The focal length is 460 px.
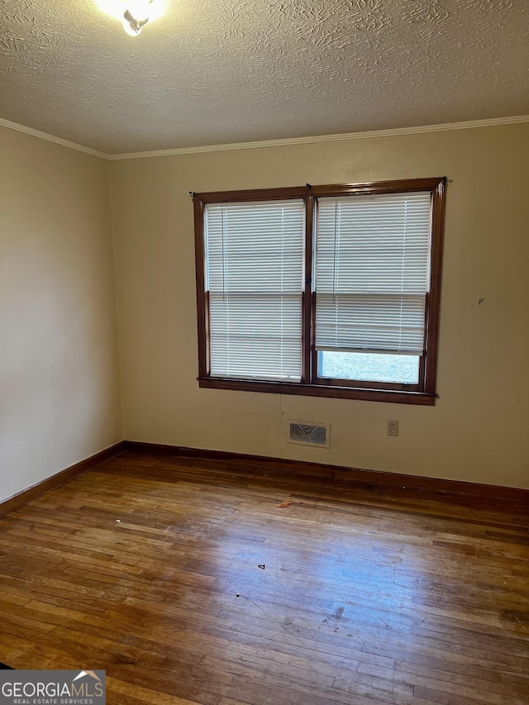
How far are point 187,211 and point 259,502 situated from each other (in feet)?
7.82

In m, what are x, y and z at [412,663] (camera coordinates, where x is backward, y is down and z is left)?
(-1.89, 1.29, -0.61)

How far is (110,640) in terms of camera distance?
201cm

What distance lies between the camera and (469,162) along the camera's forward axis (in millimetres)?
3098

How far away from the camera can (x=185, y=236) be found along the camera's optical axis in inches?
150

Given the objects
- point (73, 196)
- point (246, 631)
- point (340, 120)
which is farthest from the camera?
point (73, 196)

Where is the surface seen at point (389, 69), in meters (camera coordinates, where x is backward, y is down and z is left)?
(-2.25, -1.39, -0.62)

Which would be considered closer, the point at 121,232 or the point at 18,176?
the point at 18,176

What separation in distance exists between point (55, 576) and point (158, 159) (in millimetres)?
3126

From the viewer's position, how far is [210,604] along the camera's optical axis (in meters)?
2.24

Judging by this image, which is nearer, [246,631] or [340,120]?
[246,631]

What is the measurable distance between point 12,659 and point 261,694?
104 cm

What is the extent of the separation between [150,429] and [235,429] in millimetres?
856

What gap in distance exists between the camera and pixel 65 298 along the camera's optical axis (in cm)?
357

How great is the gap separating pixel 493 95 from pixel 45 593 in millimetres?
3603

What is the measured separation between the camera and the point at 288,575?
2459 millimetres

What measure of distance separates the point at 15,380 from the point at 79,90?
1.90 m

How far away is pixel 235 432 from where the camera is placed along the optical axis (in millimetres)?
3938

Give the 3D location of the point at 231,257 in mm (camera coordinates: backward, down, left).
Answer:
(-3748, -778, 274)

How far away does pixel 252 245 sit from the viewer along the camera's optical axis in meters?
3.68

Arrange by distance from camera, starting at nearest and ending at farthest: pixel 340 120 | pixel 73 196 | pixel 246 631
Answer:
pixel 246 631 < pixel 340 120 < pixel 73 196

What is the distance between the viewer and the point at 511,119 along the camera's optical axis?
9.69ft

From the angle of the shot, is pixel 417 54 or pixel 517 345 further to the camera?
pixel 517 345
